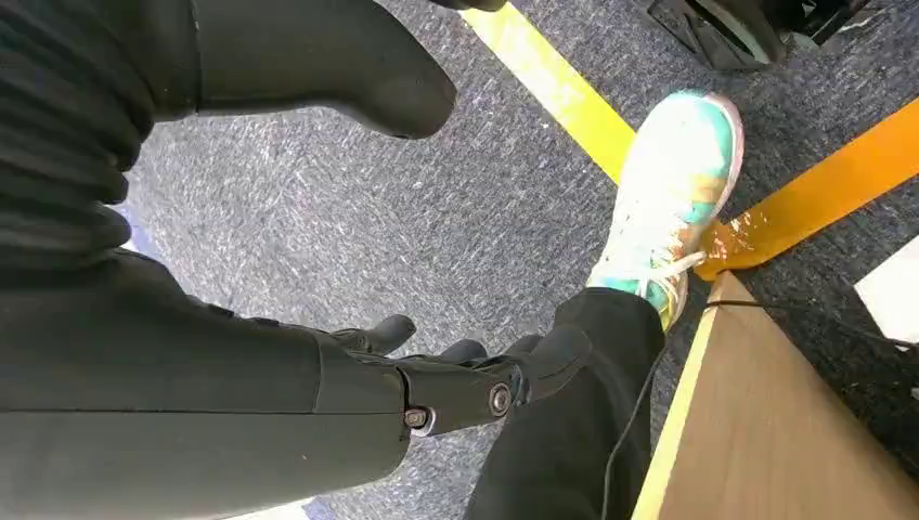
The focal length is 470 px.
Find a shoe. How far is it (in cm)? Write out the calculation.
Pixel: (681, 168)
Edge pixels: (632, 292), (710, 95)
Span in the image = √((710 − 632)² + (292 − 95)²) = 212 px
Actual span ≈ 20.7 cm
Distance from the camera = focal length × actual span / span in the image = 470 × 20.7 / 212 = 45.9 cm
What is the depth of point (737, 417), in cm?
32.2
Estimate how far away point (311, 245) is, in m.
0.96
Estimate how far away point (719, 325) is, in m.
0.42
